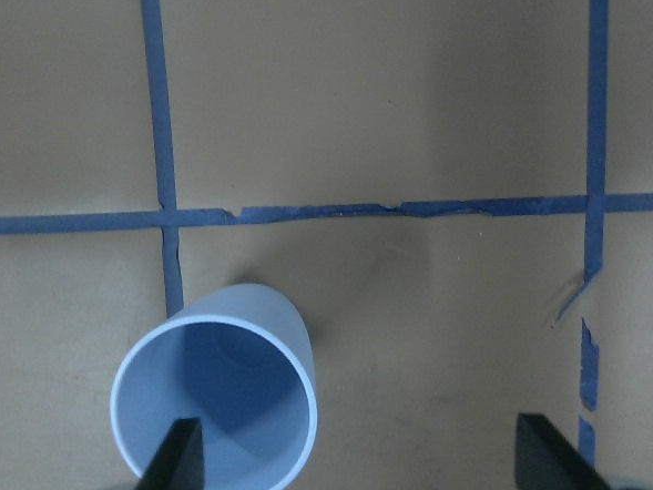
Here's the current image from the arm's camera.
The 3D distance between point (404, 258) and point (329, 29) comes to 12.9 centimeters.
The range from the camera to point (551, 410) is 29.8 centimeters.
Point (404, 258) has a depth from the camera of 28.5 centimeters.
